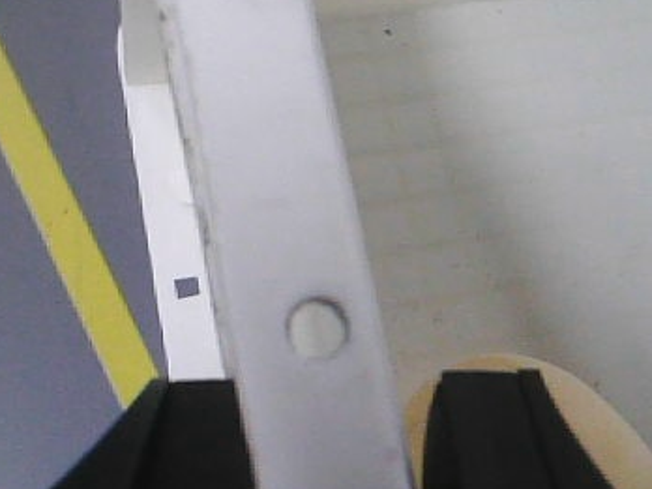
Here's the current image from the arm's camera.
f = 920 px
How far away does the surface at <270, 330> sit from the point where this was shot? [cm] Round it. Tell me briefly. The depth of the surface at <270, 330> is 9 centimetres.
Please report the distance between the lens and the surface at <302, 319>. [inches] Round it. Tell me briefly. The distance from the camera to the surface at <302, 319> is 3 inches.
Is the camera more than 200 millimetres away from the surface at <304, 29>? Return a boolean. false
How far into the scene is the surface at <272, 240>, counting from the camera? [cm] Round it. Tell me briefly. The depth of the surface at <272, 240> is 9 centimetres.
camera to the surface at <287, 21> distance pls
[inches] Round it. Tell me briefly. The surface at <287, 21> is at a depth of 4 inches.
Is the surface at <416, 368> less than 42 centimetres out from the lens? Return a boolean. true
